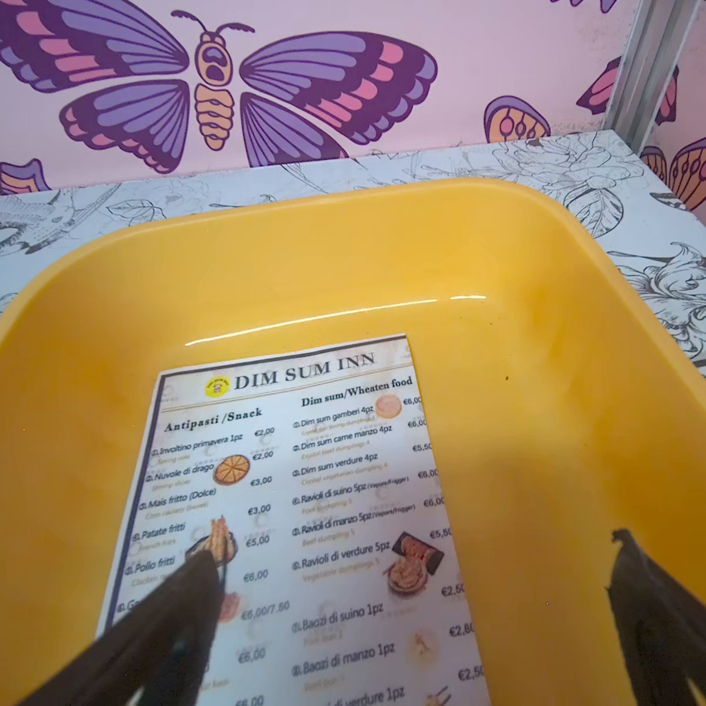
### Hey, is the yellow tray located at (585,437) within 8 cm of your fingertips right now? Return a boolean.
false

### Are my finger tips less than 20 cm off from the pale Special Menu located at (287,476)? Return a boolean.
true

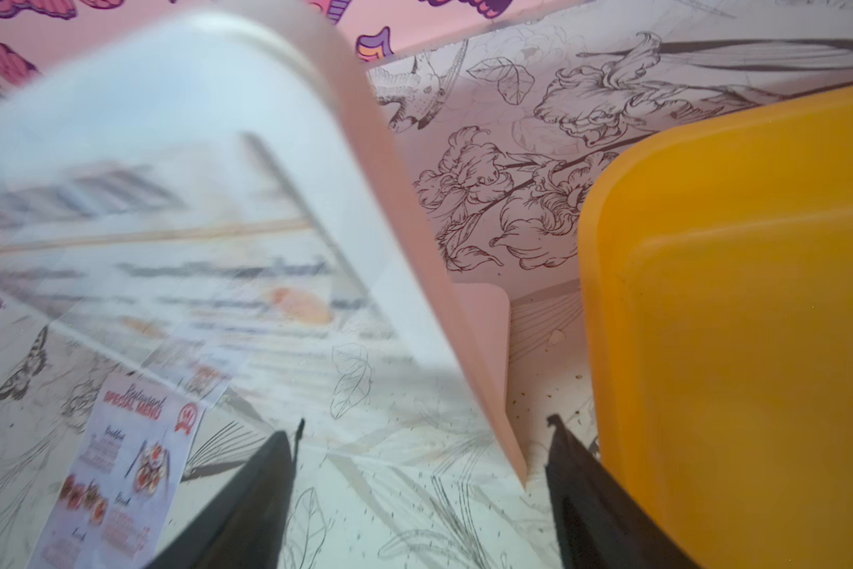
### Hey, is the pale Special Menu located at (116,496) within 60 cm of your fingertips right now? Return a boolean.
true

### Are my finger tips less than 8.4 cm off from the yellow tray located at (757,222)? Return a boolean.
false

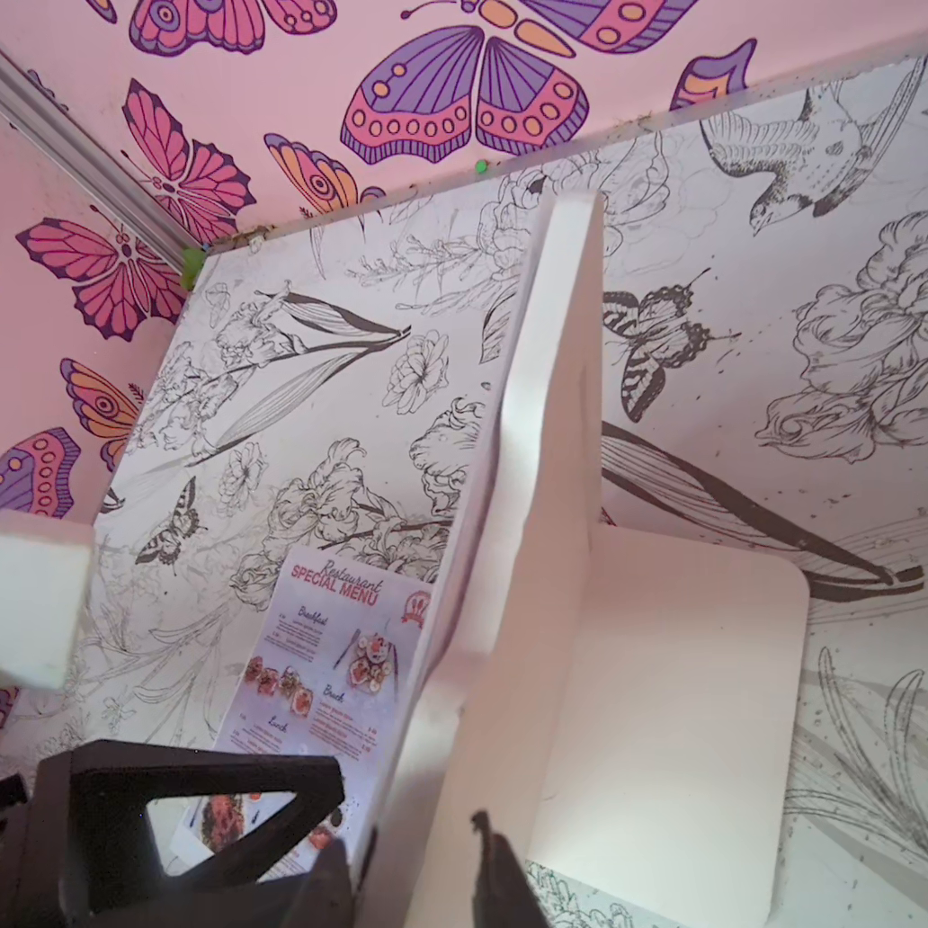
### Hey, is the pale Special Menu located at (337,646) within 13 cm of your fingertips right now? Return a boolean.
false

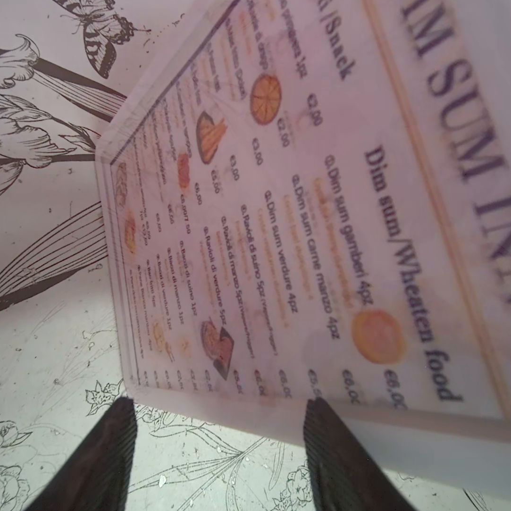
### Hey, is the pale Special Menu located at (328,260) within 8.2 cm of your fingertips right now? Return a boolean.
true

